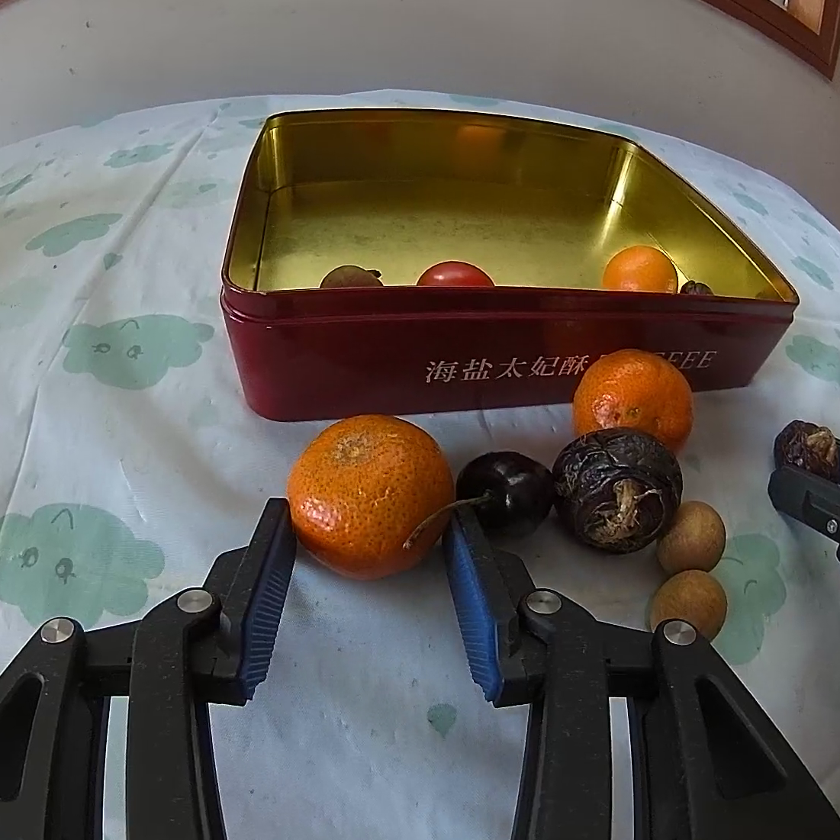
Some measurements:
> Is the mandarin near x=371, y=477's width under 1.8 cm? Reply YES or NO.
NO.
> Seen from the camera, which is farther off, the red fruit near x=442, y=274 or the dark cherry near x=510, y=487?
The red fruit.
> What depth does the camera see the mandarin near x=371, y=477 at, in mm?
Estimated at 104 mm.
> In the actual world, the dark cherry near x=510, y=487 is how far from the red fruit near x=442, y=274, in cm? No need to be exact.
Around 8 cm, point to point.
